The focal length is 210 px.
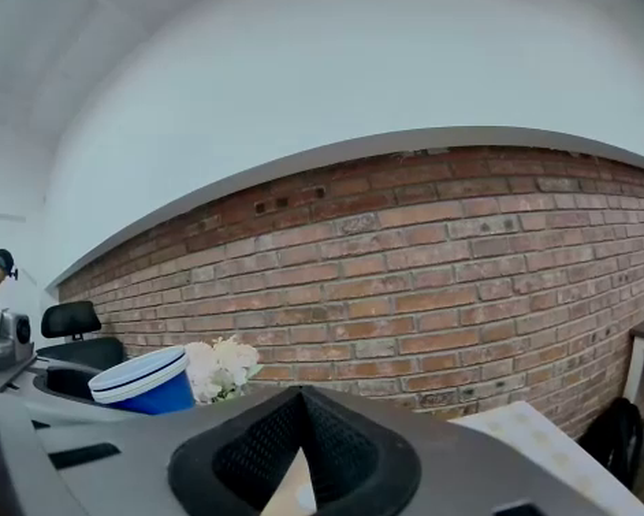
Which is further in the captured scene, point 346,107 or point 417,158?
point 417,158

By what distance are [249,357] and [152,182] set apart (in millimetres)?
705

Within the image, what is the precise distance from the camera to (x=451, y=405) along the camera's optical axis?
1.544 feet

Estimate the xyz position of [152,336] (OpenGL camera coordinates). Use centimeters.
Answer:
(-74.7, -32.8, -69.5)

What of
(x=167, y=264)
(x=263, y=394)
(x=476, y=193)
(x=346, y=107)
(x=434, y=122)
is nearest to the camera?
(x=263, y=394)

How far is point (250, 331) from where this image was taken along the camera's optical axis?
1.986 feet

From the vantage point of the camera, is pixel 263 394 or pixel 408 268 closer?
pixel 263 394

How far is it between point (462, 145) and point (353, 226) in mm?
389

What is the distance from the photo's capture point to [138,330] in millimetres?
718

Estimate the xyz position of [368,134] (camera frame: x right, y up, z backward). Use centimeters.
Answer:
(11.0, 28.5, -45.1)

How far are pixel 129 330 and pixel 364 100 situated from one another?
1.322m

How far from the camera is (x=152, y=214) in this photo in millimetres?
582

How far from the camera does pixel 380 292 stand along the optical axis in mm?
547

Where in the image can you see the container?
(142,381)

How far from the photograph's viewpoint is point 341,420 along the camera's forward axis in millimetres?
64

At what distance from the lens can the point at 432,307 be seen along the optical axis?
0.517m

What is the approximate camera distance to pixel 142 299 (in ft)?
2.370

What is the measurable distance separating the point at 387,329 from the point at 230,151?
65.3cm
